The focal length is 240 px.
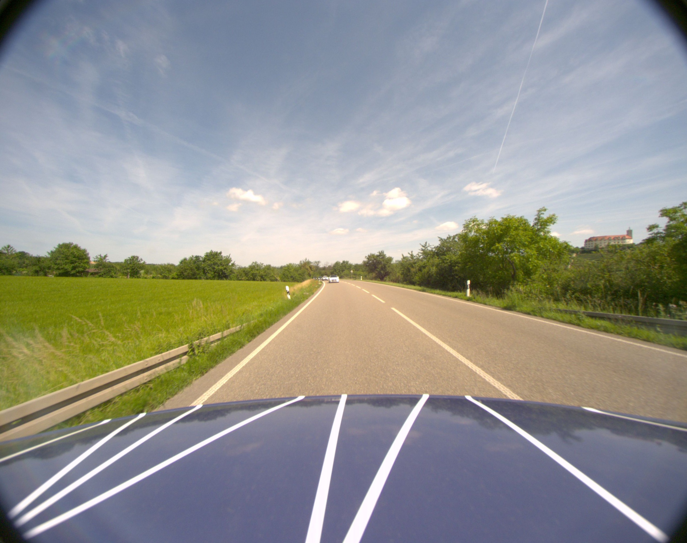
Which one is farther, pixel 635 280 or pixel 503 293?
pixel 503 293

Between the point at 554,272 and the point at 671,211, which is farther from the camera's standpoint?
the point at 671,211

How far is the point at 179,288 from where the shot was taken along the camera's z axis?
33468 mm

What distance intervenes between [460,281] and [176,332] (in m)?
20.1

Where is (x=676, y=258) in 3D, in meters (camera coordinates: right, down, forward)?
(9.72, -0.47, 7.07)

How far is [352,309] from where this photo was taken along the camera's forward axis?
35.1 ft

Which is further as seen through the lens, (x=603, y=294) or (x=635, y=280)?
(x=603, y=294)

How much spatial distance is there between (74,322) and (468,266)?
79.3ft

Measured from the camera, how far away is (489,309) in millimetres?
10126

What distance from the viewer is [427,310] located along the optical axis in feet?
32.4

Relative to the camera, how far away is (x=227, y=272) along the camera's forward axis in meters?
72.1

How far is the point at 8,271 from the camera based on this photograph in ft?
159

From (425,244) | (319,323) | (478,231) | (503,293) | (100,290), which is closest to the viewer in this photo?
(319,323)

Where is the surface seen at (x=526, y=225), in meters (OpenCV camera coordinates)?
(10.41, -2.80, 13.85)

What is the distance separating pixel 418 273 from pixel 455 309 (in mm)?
19682

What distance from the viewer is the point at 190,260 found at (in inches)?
2652

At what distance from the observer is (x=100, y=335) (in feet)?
34.5

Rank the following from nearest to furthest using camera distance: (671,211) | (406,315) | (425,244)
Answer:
(406,315) < (671,211) < (425,244)

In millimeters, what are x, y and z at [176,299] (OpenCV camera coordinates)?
(-15315, 2288, 21890)

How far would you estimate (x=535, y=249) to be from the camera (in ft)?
45.4

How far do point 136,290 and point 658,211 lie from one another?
172 ft

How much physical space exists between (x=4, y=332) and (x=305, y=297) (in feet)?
44.4

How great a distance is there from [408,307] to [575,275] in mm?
7556
